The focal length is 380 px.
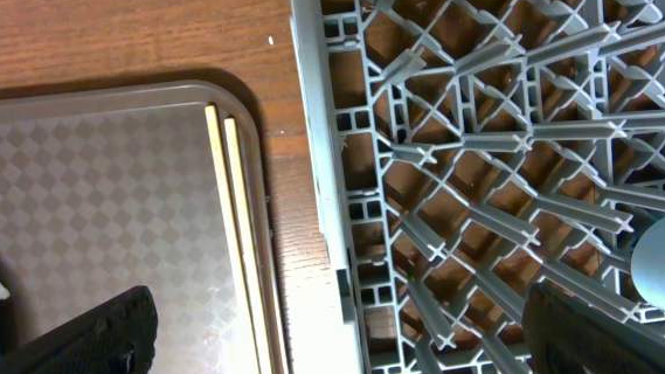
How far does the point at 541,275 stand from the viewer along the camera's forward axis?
297mm

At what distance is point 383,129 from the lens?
28.3 centimetres

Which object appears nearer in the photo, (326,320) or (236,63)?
(236,63)

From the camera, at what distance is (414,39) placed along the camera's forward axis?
0.276 meters

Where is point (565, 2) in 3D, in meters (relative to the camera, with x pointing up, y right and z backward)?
(0.135, 0.170, -0.273)

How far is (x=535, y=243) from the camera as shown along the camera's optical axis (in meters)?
0.302

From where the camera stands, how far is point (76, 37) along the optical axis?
0.281 meters

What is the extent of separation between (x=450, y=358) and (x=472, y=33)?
0.834ft

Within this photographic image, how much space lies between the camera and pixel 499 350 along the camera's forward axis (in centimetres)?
27.9

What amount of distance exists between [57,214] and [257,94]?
0.604 ft

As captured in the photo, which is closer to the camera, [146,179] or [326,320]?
[146,179]

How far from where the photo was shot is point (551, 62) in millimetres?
259

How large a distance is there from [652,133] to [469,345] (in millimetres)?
214

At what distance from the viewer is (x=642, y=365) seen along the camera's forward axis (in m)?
0.061

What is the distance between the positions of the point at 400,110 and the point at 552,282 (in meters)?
0.182

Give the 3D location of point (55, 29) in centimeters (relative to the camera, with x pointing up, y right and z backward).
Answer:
(11.9, -20.9, -28.0)

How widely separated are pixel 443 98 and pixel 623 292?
0.685ft

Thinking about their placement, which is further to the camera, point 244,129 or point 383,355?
point 383,355

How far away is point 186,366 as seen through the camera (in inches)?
12.33

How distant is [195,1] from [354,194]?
0.187m

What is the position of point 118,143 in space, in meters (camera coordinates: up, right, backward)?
(0.034, -0.165, -0.289)
